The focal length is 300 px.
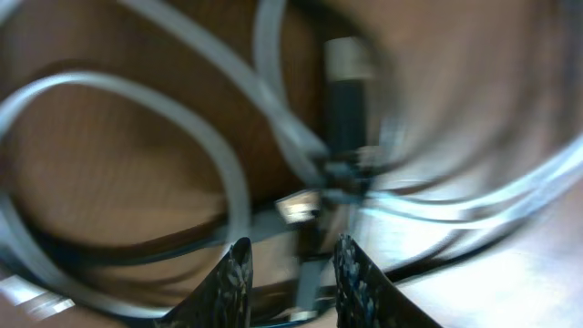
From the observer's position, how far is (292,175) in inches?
4.38

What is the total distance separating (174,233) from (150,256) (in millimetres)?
17

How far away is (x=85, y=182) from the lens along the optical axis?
12.0 cm

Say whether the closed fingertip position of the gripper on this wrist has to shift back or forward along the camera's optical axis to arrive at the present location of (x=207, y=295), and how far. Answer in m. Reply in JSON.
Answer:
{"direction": "back", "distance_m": 0.031}

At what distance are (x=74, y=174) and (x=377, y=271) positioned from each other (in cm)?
12.1

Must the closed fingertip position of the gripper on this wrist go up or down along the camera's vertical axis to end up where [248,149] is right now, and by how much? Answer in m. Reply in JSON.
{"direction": "up", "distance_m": 0.040}

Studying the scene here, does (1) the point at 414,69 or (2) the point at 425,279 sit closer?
(1) the point at 414,69

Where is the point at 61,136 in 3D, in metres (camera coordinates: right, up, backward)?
(-0.089, 0.010, -0.115)

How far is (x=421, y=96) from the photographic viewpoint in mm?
100

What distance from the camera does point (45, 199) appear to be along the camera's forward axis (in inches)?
4.88

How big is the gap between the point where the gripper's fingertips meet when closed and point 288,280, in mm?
32

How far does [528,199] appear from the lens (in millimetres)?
106

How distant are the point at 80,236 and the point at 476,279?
16.8 cm

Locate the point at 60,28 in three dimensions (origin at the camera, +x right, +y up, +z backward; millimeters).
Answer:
(-80, 47, -103)

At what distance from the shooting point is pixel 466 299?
0.121 meters

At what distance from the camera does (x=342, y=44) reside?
0.097 metres

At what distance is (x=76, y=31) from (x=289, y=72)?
0.076 meters

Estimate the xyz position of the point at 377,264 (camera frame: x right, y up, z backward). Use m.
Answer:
(0.036, -0.041, -0.119)

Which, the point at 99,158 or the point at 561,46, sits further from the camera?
the point at 99,158

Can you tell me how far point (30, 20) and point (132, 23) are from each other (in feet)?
0.122

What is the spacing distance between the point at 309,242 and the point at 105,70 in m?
0.099

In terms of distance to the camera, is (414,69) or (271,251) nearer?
(414,69)

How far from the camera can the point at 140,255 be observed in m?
0.128

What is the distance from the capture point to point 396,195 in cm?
11.0

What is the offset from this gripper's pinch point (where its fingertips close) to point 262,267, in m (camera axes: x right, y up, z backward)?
(-0.011, -0.009, -0.028)
